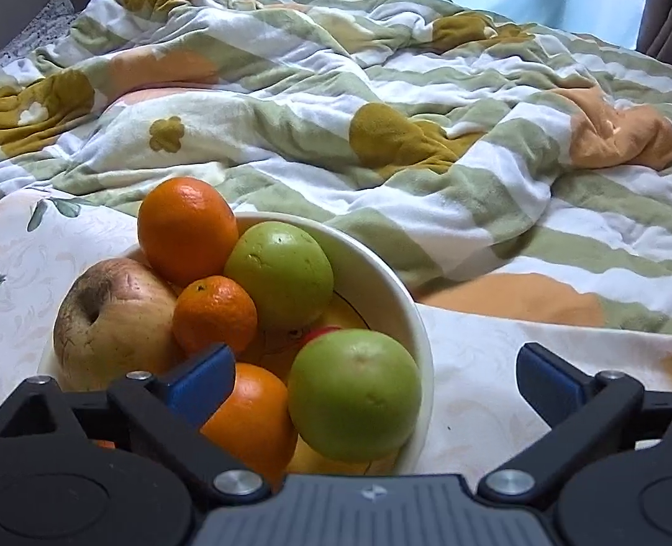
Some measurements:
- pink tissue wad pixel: pink tissue wad not visible
